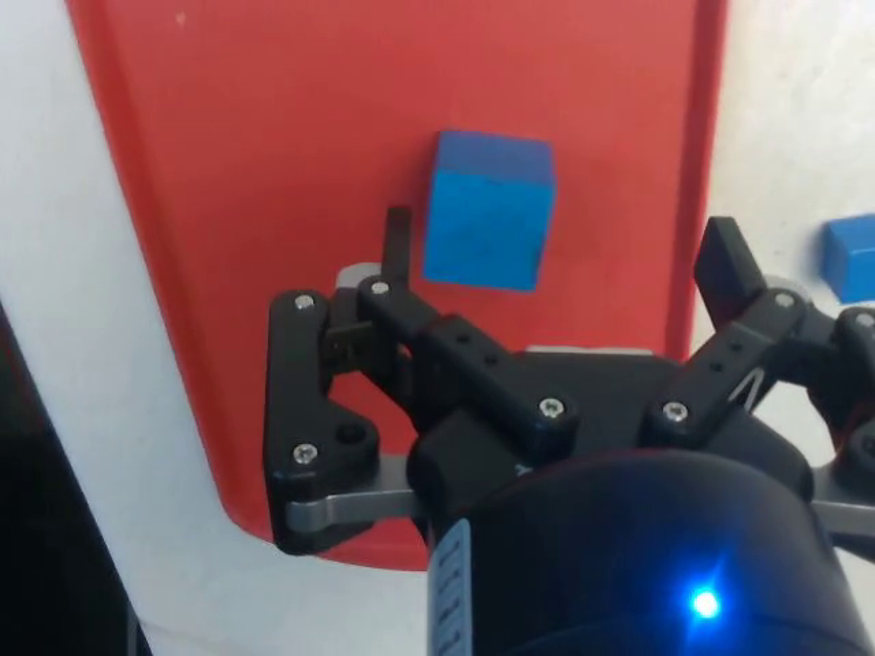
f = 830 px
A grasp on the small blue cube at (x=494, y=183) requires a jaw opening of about four centimetres.
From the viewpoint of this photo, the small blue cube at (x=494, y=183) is thirty centimetres away.
